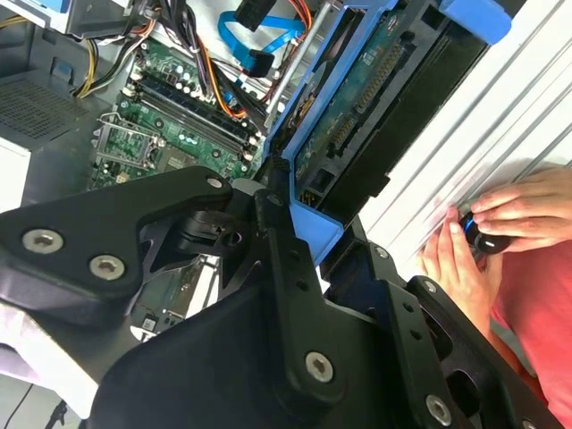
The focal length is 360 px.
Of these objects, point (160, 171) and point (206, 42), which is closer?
point (206, 42)

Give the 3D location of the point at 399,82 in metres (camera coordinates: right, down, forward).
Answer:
(0.033, -0.038, 0.103)

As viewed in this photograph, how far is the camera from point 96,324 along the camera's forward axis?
6.4 cm

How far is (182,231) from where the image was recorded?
0.10m

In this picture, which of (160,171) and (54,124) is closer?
(54,124)

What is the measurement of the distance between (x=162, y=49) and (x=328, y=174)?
0.34 metres

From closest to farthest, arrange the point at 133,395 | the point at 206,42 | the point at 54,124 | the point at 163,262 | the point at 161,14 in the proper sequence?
1. the point at 133,395
2. the point at 163,262
3. the point at 54,124
4. the point at 161,14
5. the point at 206,42

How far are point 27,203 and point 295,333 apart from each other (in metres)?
0.36

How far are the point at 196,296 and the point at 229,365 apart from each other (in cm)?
42.7

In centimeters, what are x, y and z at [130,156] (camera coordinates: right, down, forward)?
(-19.3, -7.0, 44.3)

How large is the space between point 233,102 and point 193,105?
56mm

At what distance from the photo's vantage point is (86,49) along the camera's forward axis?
1.280 ft

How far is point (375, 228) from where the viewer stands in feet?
1.66

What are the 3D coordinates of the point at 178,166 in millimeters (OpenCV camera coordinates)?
(-134, -59, 449)

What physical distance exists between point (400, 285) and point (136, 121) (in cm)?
39.5

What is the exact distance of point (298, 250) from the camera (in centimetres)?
9.1

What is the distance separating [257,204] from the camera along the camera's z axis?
10.9 cm

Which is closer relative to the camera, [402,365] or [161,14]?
[402,365]

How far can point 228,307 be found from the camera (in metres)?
0.08

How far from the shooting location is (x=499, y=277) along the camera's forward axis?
1.651 feet

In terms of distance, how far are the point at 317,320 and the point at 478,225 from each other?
442mm

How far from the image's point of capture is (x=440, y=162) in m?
0.45

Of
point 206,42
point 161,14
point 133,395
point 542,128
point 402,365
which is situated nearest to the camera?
point 133,395
